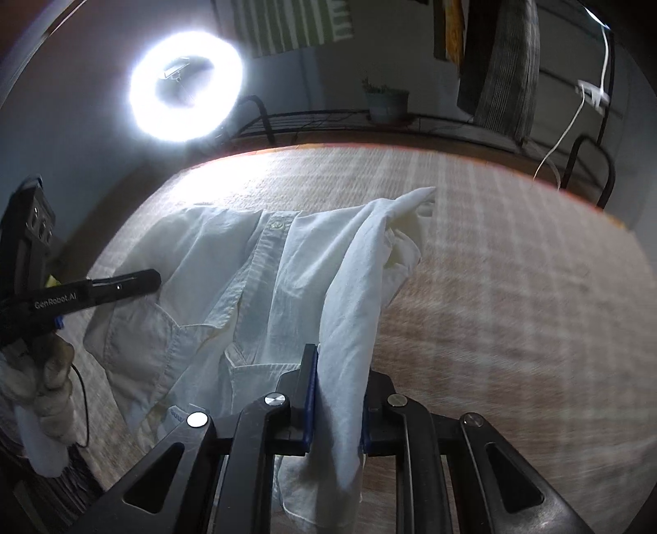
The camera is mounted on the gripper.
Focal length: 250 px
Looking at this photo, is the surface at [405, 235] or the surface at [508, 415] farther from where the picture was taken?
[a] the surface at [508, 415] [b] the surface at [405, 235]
[a] the surface at [508, 415]
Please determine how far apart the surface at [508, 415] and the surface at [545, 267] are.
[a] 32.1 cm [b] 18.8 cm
[b] 18.8 cm
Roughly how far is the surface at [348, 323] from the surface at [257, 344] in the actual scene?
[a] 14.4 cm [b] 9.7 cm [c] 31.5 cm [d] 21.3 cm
[b] 9.7 cm
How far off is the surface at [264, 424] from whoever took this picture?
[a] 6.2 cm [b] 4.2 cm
[a] 6.2 cm
